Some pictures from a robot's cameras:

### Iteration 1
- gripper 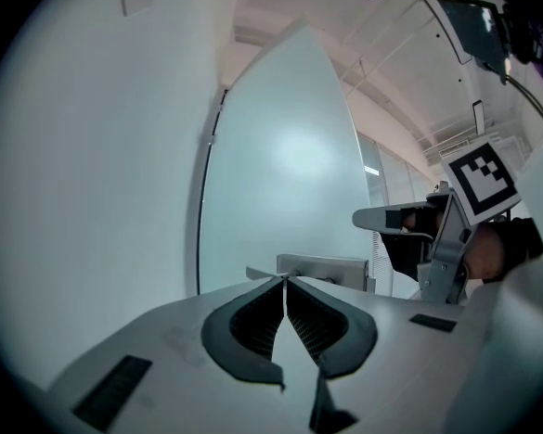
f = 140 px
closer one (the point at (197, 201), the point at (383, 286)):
the point at (197, 201)
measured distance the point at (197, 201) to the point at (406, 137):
3.89 meters
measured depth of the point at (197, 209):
0.84 meters
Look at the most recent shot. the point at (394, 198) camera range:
1.50 meters
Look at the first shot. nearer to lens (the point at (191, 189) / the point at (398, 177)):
the point at (191, 189)

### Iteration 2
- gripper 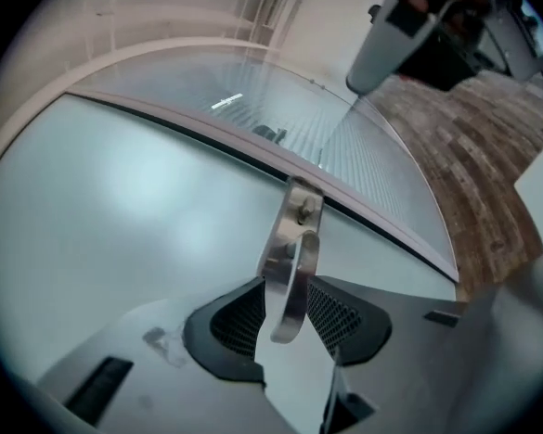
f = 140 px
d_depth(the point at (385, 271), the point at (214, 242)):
0.07 meters
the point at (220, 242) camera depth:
0.19 meters
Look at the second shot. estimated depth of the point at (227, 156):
0.26 meters
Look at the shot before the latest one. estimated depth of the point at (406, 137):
1.96 meters
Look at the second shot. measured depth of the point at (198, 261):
0.17 meters
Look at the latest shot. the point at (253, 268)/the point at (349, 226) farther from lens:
the point at (349, 226)
